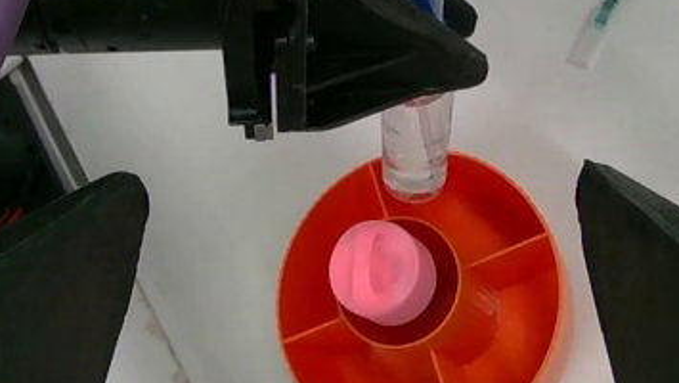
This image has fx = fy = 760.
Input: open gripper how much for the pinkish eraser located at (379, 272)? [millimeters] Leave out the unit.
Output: 48
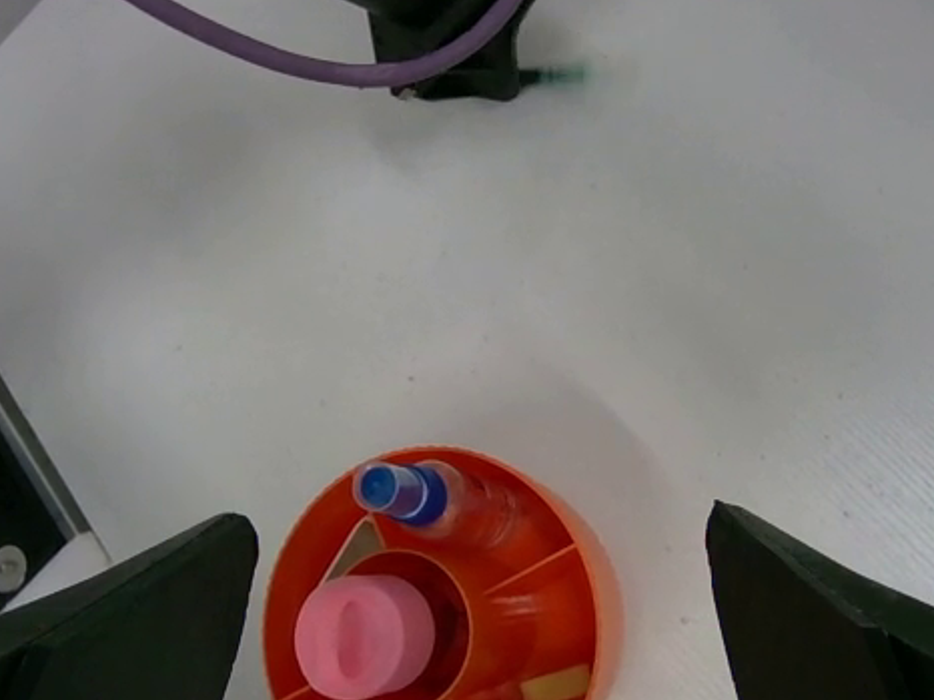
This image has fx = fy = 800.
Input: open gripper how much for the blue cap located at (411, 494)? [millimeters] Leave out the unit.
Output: 19
